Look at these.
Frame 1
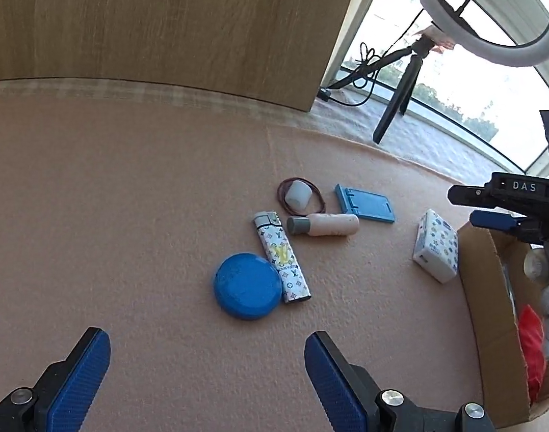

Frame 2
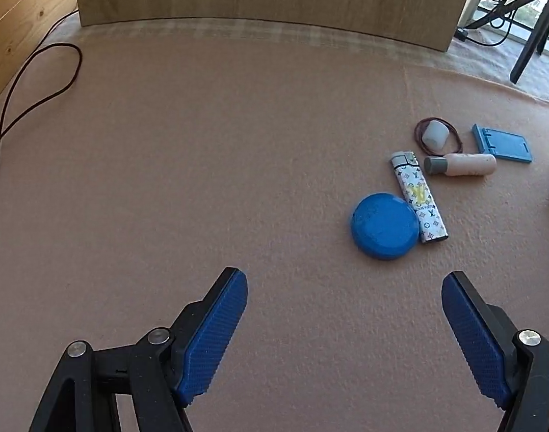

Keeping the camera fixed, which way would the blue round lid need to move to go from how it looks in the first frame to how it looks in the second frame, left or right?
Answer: right
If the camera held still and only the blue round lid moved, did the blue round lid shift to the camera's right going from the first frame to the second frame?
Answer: yes
